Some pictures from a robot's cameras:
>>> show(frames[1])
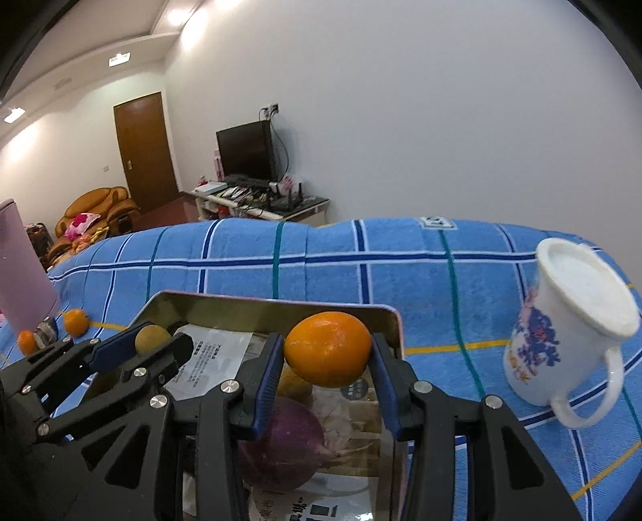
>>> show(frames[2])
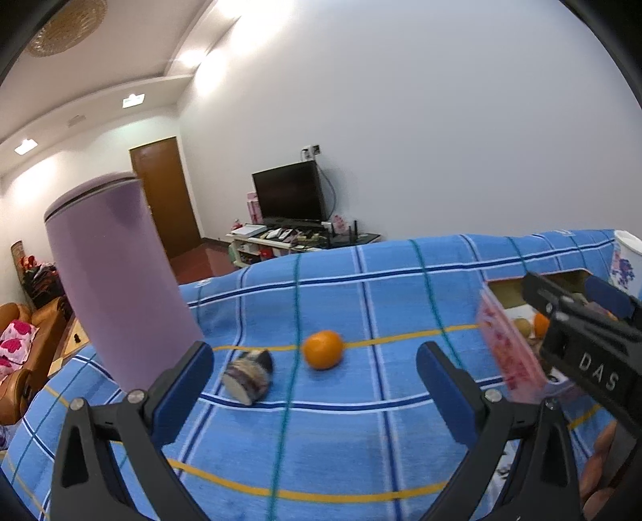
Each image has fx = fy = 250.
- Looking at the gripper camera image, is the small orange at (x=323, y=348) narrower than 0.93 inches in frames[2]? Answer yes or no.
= no
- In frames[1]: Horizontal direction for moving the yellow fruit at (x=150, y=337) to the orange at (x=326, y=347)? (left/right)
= right
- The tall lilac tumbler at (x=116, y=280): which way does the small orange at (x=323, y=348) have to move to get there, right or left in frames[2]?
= left
